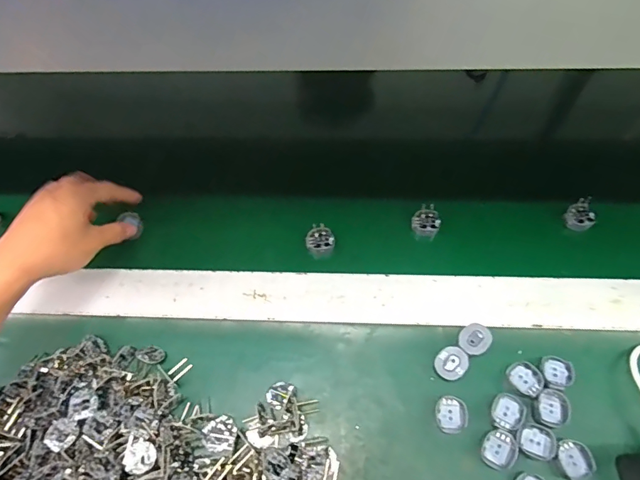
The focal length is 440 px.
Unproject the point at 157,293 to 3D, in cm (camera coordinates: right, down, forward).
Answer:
(-15.9, 5.2, 42.8)

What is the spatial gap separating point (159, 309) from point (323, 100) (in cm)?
78.6

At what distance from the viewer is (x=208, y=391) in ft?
1.274

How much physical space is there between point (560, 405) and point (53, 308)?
1.541 feet

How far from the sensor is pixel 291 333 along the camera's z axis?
1.334ft

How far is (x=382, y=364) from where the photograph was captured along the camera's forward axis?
0.391 metres

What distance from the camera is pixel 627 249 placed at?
0.437 m

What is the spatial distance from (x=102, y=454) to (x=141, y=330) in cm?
10.9

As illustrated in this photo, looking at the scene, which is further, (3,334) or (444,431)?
(3,334)

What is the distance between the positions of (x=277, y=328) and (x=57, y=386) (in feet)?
0.652

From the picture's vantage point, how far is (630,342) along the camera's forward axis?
0.382 metres

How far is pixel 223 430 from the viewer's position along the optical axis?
0.370 metres

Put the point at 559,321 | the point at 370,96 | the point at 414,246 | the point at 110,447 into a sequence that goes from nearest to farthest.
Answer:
the point at 110,447
the point at 559,321
the point at 414,246
the point at 370,96

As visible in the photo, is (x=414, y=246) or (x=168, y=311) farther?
(x=414, y=246)

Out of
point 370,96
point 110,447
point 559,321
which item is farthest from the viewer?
point 370,96

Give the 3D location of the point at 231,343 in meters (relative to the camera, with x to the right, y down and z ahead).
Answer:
(-0.083, 0.096, 0.406)

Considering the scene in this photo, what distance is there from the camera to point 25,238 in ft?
1.192

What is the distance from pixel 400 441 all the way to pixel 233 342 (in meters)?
0.170

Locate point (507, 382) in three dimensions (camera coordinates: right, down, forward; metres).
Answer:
(0.161, 0.122, 0.373)

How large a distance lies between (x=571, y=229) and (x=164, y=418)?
0.431 metres

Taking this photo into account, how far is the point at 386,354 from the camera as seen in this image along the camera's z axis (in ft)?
1.294

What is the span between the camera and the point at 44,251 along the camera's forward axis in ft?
1.170

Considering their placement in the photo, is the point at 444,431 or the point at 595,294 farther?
the point at 595,294
